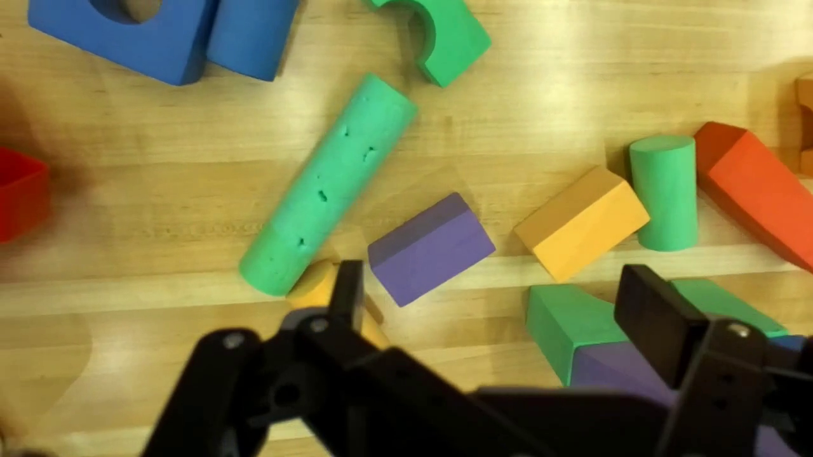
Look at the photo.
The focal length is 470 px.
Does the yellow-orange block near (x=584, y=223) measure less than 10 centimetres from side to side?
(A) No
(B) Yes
(B) Yes

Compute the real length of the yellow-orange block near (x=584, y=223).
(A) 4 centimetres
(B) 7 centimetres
(B) 7 centimetres

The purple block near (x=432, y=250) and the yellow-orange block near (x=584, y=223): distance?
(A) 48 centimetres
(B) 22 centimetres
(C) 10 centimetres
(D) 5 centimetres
(C) 10 centimetres

